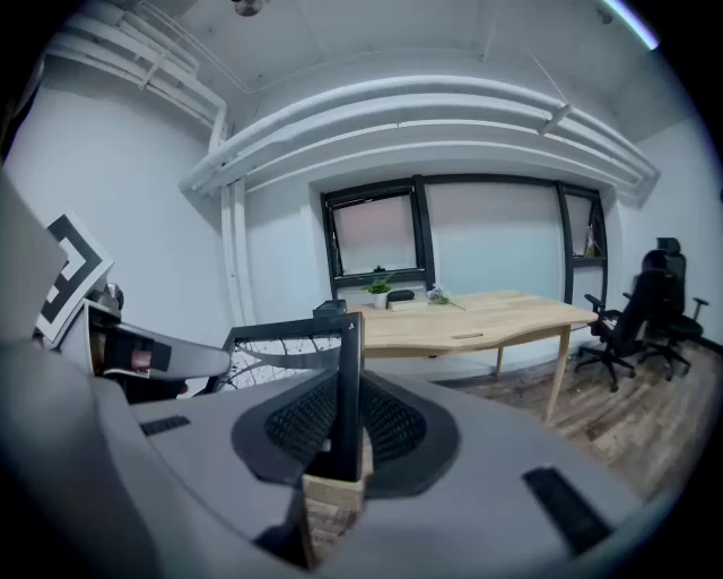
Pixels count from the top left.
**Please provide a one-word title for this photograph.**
Workspace

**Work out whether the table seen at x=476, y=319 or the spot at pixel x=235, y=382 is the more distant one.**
the table seen at x=476, y=319

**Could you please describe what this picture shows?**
A wide-angle view from a gripper-mounted camera shows a white-walled room with a wooden table, windows, overhead pipes and black office chairs.

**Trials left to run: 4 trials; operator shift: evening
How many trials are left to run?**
4 trials

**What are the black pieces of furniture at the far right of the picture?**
They are office chairs on wheeled bases.

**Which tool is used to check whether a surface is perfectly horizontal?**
A spirit level

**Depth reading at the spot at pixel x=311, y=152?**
around 113 centimetres

